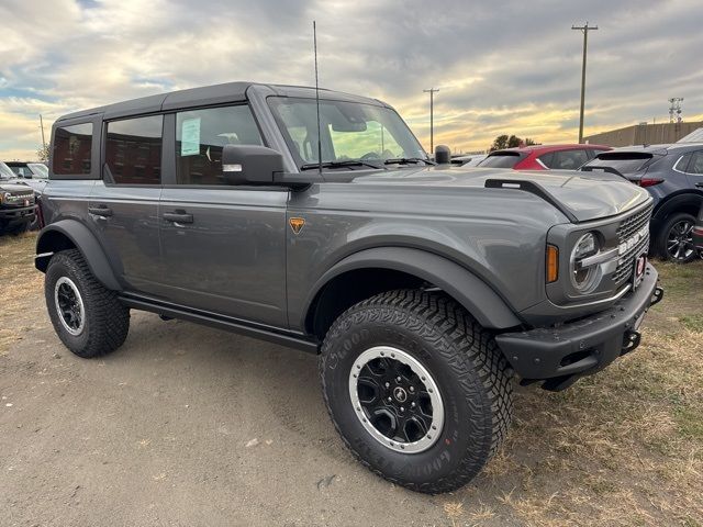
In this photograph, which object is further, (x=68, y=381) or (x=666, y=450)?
(x=68, y=381)

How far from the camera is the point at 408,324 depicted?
236cm

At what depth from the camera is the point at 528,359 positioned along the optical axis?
6.90 ft

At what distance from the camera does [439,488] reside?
242 centimetres

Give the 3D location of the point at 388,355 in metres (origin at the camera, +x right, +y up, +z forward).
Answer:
(0.17, -0.42, 2.45)

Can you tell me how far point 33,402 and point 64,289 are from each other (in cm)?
105

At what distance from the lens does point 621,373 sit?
3.60 metres

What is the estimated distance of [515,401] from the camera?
3.35 meters

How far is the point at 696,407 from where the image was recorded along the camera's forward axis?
313 centimetres

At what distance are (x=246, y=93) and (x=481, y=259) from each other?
5.80 feet

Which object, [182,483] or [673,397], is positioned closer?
[182,483]

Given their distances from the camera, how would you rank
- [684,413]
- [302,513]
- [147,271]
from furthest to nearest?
[147,271] > [684,413] > [302,513]

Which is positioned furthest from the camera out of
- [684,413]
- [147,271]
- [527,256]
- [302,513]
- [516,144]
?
[516,144]

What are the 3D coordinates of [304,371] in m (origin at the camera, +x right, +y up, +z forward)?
(-0.35, -0.81, 3.96)

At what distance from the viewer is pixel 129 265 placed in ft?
12.4

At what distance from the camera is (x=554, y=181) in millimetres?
2518

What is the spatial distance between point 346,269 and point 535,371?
95 centimetres

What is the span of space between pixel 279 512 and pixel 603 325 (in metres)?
1.66

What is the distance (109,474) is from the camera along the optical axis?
2744 mm

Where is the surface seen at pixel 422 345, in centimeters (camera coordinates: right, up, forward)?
(31, -36, 232)

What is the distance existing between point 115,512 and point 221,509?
49cm

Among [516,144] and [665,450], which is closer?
[665,450]

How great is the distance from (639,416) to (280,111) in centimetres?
274
